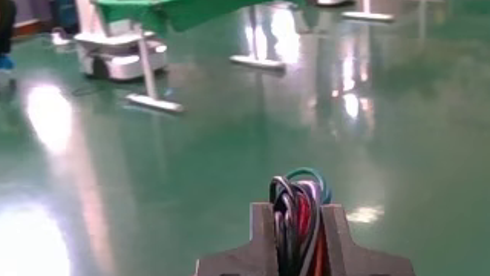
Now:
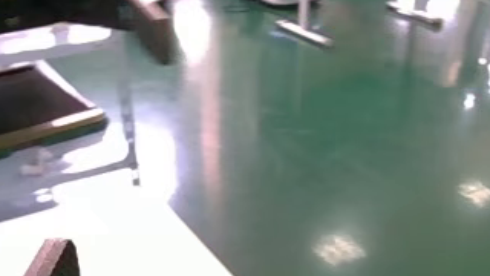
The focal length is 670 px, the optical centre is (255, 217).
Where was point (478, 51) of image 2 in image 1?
[329, 85]
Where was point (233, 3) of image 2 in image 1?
[83, 86]
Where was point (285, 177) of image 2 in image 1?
[161, 251]
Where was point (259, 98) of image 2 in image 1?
[124, 177]
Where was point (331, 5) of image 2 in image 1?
[178, 69]
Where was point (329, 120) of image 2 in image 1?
[196, 184]
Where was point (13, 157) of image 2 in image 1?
out of view
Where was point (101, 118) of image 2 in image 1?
out of view
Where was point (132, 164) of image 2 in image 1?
out of view
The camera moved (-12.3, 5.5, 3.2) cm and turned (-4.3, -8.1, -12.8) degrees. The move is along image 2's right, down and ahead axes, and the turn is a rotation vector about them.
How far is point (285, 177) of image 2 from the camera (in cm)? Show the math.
Same point in image 1: (161, 251)
Lens distortion: small
Without the rotation = (161, 251) rotated by (4.3, 8.1, 12.8) degrees = (256, 190)
Parallax in x = 256 - 285 = -29 px
Pixels from centre = 256 - 255 = 1 px
Depth = (focal length * move right - pixels from centre * move ahead) / parallax = (670 * (-12.3) - 1 * 3.2) / (-29) = (-8241 - 3.2) / (-29) = -8244.2 / (-29) = 284.3 cm
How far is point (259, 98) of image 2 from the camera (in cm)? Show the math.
Same point in image 1: (124, 177)
Lens distortion: small
Without the rotation = (124, 177) rotated by (4.3, 8.1, 12.8) degrees = (236, 110)
Parallax in x = 236 - 259 = -23 px
Pixels from centre = 236 - 255 = -19 px
Depth = (focal length * move right - pixels from centre * move ahead) / parallax = (670 * (-12.3) - (-19) * 3.2) / (-23) = (-8241 - (-60.8)) / (-23) = -8180.2 / (-23) = 355.7 cm
